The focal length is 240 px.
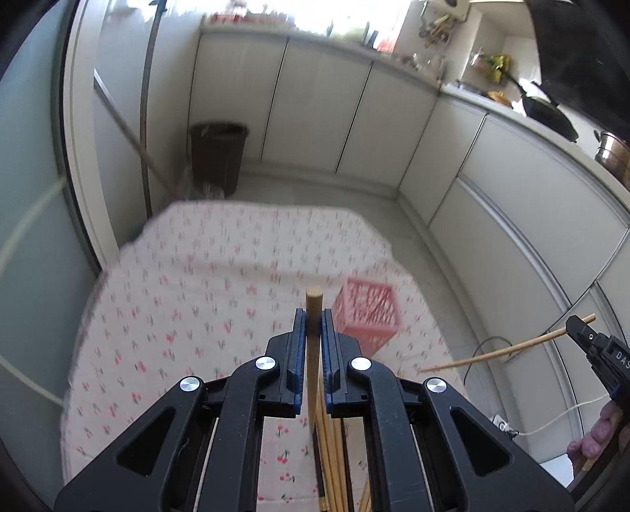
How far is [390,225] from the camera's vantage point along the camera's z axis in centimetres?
120.1

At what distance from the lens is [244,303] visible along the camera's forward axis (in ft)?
1.192

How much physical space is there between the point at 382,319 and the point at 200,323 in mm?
260

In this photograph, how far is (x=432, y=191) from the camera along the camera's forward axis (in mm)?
1070

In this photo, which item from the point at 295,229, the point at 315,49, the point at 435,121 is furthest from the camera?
the point at 435,121

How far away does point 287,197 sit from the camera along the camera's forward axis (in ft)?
3.729

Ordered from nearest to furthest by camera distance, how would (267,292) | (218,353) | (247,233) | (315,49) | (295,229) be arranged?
(218,353)
(267,292)
(247,233)
(295,229)
(315,49)

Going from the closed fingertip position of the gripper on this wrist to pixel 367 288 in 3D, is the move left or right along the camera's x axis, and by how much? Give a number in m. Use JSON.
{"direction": "right", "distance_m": 0.072}

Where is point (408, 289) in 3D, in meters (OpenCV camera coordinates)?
(0.196, 0.068, 0.481)

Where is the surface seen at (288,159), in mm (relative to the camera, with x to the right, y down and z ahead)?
(-134, -504, 1176)

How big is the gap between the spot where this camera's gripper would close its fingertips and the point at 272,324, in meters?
0.237

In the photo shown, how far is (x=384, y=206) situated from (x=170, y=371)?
4.320 feet

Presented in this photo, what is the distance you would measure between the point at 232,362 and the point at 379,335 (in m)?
0.193

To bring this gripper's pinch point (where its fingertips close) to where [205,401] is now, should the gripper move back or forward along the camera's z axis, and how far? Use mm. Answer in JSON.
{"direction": "back", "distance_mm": 71}

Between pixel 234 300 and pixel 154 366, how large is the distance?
164mm

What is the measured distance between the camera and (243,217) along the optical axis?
0.503 metres

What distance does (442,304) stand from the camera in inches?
33.99

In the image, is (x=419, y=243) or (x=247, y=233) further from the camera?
(x=419, y=243)

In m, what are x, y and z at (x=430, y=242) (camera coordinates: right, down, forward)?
(0.570, -0.074, 1.107)

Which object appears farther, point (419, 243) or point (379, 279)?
point (419, 243)

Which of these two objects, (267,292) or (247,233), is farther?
(247,233)

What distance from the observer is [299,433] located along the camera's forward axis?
241 mm

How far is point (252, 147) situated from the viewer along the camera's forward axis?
1.094m

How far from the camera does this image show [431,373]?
342mm

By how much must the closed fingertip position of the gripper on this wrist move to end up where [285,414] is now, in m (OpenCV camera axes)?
(-0.009, 0.014, -0.067)

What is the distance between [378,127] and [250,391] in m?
1.289

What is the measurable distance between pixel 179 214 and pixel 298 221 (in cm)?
27.1
